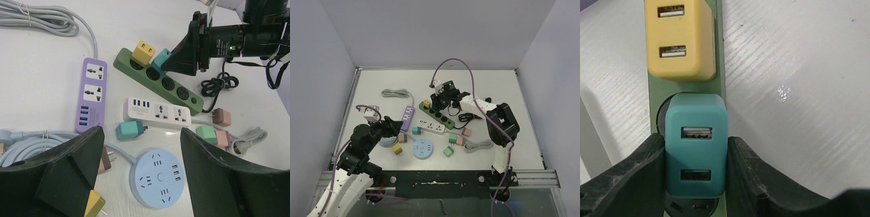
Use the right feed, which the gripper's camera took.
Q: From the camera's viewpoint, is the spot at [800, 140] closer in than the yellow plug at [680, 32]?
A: no
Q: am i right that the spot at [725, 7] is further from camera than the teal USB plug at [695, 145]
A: yes
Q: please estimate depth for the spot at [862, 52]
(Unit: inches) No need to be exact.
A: The depth is 8 inches.
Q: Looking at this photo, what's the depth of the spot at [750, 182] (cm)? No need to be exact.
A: Roughly 9 centimetres from the viewpoint.
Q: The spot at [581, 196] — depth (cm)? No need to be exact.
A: Roughly 7 centimetres from the viewpoint.
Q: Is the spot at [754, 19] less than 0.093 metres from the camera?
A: no
